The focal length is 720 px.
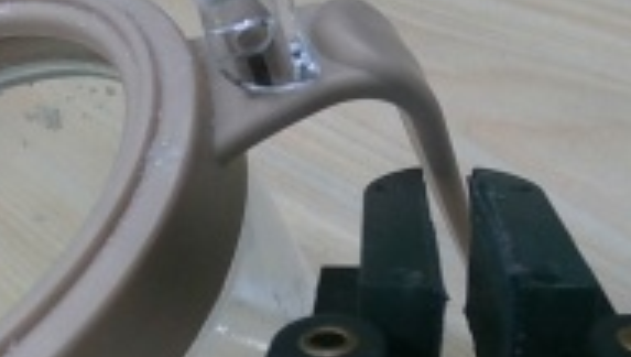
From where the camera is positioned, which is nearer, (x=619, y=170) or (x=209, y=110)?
(x=209, y=110)

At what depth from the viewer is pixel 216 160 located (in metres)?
0.072

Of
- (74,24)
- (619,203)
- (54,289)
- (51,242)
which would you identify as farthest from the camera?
(51,242)

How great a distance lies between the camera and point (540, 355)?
0.073 metres

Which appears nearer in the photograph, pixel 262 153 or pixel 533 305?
pixel 533 305

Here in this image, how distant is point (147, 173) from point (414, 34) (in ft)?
0.552

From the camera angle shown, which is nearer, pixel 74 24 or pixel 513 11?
pixel 74 24

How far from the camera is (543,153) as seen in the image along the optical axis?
18.1 cm

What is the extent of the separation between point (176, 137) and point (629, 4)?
17.9 cm

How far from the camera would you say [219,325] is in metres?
0.176

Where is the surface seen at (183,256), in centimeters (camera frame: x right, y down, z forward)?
(-1.2, 0.7, 6.6)

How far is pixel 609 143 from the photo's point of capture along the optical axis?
0.177 meters

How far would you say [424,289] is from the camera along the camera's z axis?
74 millimetres

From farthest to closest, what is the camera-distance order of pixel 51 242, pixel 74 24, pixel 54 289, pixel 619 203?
pixel 51 242
pixel 619 203
pixel 74 24
pixel 54 289

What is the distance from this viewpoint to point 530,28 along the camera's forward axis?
0.211 metres

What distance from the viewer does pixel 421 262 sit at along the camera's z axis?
0.079 meters

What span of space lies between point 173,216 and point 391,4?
0.185 metres

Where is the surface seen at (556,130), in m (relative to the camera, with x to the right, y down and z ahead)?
(0.064, -0.013, 0.184)

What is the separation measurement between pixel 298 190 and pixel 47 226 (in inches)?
2.93

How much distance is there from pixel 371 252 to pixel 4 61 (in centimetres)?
5.6

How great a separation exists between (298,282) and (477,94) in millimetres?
73

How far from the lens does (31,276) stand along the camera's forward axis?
202 mm

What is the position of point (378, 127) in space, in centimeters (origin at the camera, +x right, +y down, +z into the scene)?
(1.8, -1.4, 20.2)
